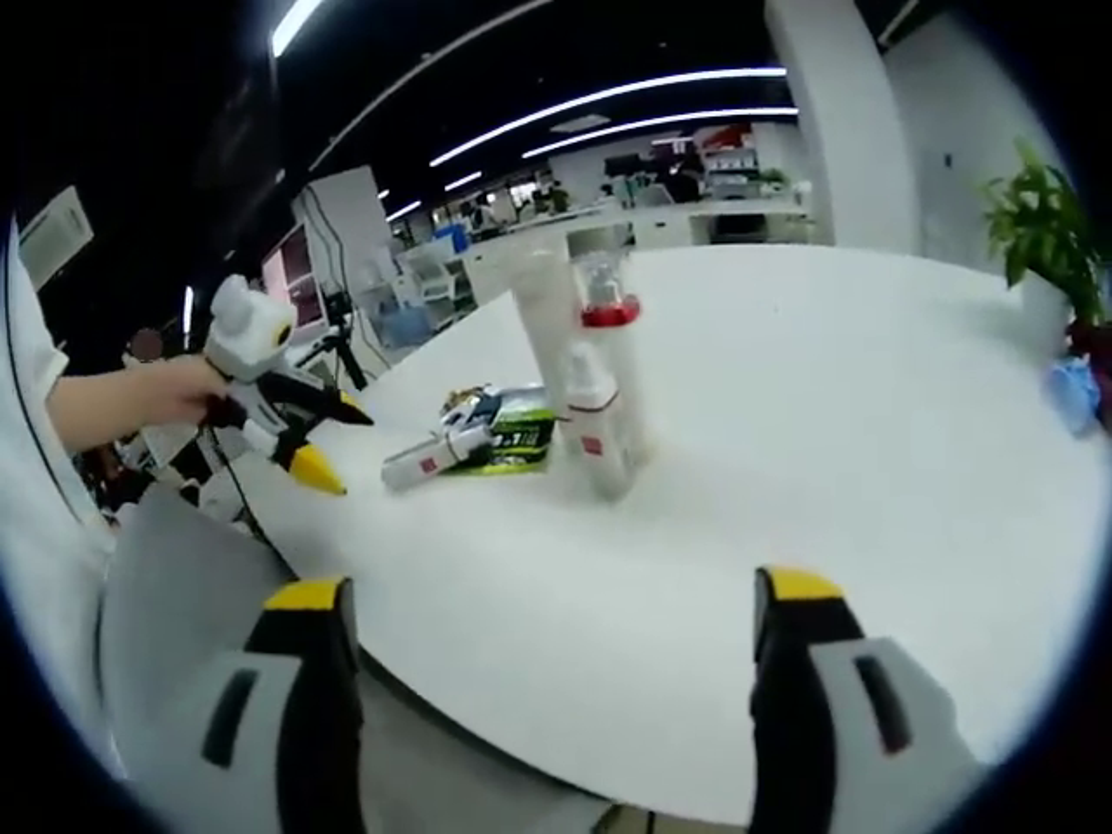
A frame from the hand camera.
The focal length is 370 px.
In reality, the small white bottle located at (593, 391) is 3.3 cm wide.
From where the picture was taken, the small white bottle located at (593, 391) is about 22.3 cm away.
